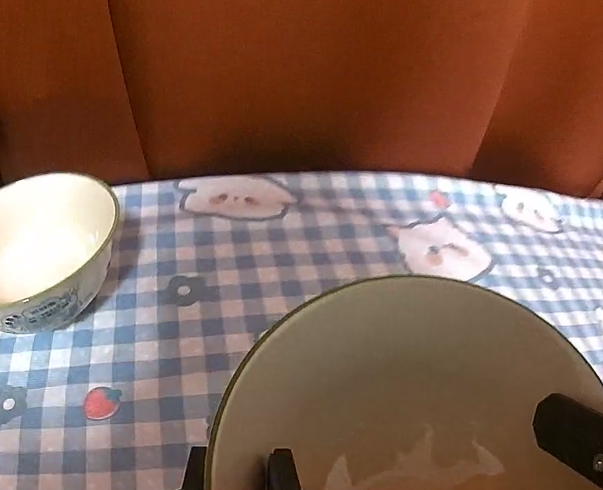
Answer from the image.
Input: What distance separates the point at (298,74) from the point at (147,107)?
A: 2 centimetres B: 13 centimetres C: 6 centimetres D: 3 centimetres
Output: B: 13 centimetres
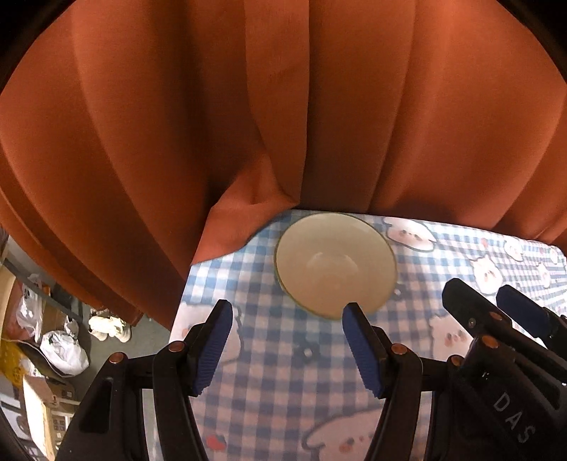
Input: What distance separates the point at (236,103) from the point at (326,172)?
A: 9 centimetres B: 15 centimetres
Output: B: 15 centimetres
